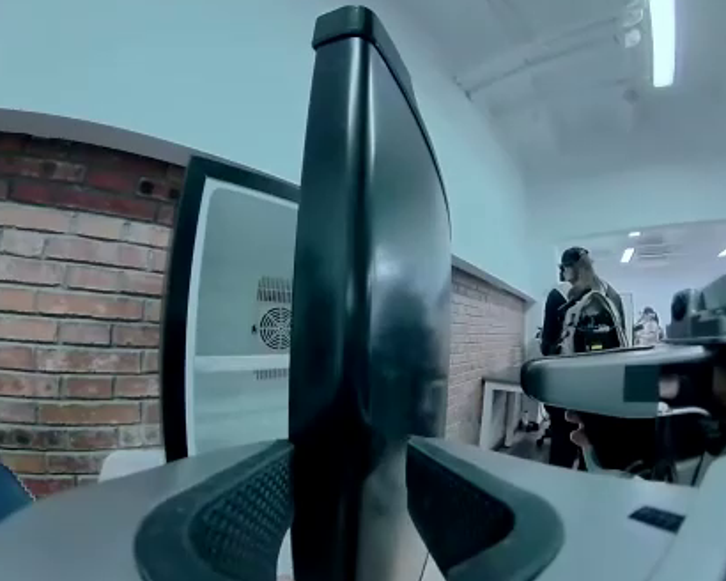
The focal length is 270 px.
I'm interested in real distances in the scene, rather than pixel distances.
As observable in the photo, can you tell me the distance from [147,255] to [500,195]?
2215mm

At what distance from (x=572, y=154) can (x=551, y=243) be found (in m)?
1.141

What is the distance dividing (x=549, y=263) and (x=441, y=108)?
2.117m

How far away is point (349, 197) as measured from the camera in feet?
0.299

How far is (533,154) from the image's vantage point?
266.1 cm

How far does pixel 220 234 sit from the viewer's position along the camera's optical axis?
277 mm

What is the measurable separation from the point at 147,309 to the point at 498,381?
2.042 metres

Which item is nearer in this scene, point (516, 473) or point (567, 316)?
point (516, 473)

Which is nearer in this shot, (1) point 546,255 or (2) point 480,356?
(2) point 480,356

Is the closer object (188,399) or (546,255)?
(188,399)

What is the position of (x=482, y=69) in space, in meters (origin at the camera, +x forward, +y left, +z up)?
(1.505, -0.840, 1.535)

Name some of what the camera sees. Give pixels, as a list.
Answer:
- fridge [241, 326]

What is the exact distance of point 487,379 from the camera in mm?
1807

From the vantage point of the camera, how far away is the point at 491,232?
171.2 centimetres

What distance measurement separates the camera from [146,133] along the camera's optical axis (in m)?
0.418

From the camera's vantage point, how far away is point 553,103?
6.283ft

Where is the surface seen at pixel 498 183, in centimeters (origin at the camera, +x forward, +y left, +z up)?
(194.7, -107.1, 85.2)

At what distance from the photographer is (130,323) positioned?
0.479 meters
